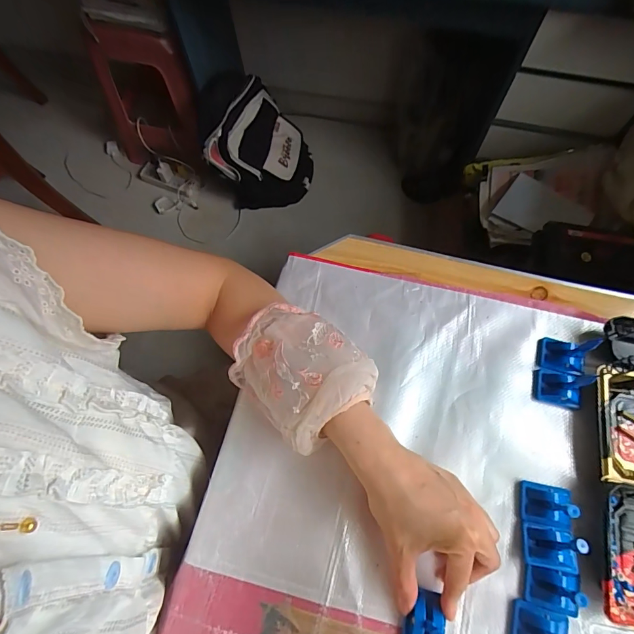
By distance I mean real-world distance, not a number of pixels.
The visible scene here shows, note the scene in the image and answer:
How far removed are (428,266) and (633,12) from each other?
2.422 ft

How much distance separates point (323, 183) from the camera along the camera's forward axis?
4.841 feet

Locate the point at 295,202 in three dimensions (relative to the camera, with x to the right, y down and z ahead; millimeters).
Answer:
(-79, -422, 1444)

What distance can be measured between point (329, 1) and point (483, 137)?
532mm

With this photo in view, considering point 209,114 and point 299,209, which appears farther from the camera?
point 299,209

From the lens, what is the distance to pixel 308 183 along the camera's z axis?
4.778 feet

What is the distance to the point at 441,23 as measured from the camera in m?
0.91

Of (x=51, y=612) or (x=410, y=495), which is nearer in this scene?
(x=51, y=612)

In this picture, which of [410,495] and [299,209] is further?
[299,209]

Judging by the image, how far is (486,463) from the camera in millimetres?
379

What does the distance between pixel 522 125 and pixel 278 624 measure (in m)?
1.20

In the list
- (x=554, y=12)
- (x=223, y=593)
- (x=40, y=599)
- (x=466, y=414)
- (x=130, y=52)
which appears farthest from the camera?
(x=130, y=52)

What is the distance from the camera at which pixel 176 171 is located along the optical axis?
4.887ft

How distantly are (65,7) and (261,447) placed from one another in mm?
1437

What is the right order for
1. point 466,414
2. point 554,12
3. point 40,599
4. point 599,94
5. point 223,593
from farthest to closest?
point 599,94
point 554,12
point 466,414
point 223,593
point 40,599

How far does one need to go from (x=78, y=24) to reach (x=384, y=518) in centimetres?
154.2

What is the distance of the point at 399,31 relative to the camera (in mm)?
1087

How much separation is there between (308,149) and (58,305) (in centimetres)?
144.0

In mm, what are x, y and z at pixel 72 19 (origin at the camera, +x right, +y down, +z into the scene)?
(-731, -889, 1169)

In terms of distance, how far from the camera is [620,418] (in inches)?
15.66

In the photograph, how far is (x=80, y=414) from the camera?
25.9 cm

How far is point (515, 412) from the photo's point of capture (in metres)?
0.40

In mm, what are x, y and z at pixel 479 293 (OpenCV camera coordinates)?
(186, -27, 449)
